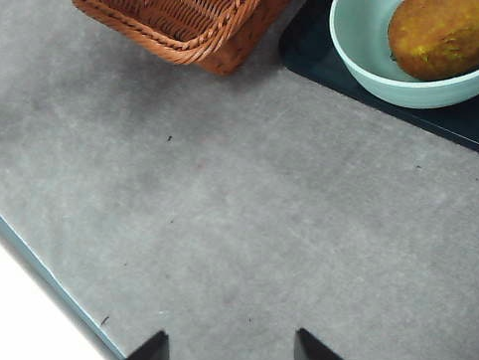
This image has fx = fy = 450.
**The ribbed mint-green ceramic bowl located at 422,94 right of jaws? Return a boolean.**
True

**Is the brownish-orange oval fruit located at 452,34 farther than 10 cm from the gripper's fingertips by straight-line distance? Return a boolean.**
True

